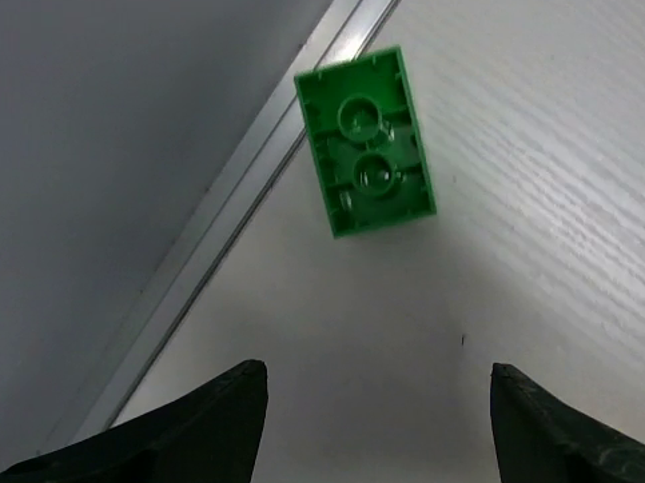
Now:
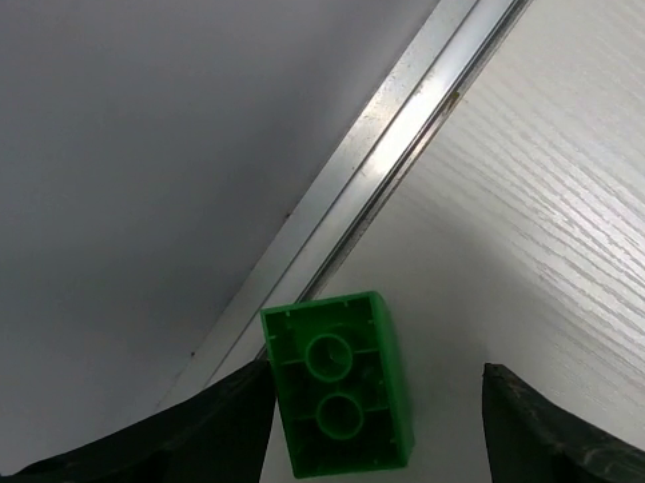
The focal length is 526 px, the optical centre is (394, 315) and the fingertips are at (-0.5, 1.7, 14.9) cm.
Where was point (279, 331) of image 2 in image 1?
[308, 101]
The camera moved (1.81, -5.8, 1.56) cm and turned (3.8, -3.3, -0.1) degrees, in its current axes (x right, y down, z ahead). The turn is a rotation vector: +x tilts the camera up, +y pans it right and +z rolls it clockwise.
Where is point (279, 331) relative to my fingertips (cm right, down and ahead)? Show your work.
In image 1: (308, 101)
Lens distortion: small
Corrected for the turn = (308, 101) rotated by (-3.8, 3.3, 0.1) degrees = (341, 142)
Shift in y = 142 - 331 = -189 px
Pixels from centre = 142 - 315 = -173 px
Depth = (focal length * move down - pixels from centre * move ahead) / shift = (526 * (-5.8) - (-173) * 1.56) / (-189) = (-3050.8 - (-269.88)) / (-189) = -2780.92 / (-189) = 14.7 cm
Right of the camera = (x - centre x) * depth / focal length = (279 - 394) * 14.7 / 526 = -3.2 cm
Down from the camera = (y - centre y) * depth / focal length = (331 - 315) * 14.7 / 526 = 0.4 cm
Offset = (right, down, depth) - fingertips = (-3.2, 0.4, 14.7) - (-0.5, 1.7, 14.9) = (-2.7, -1.3, -0.2) cm
Would closing now pinch that exact spot? maybe
